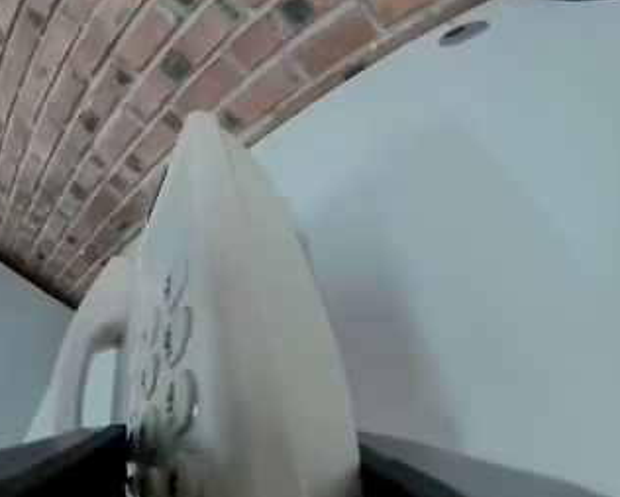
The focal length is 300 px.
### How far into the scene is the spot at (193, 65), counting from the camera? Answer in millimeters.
375 millimeters

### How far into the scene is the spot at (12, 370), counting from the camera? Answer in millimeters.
479 millimeters

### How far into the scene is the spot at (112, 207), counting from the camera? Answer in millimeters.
540 millimeters

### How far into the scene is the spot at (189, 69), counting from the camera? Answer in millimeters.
377 millimeters

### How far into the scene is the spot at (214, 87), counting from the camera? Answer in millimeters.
400 millimeters

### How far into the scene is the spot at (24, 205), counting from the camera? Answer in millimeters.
514 millimeters

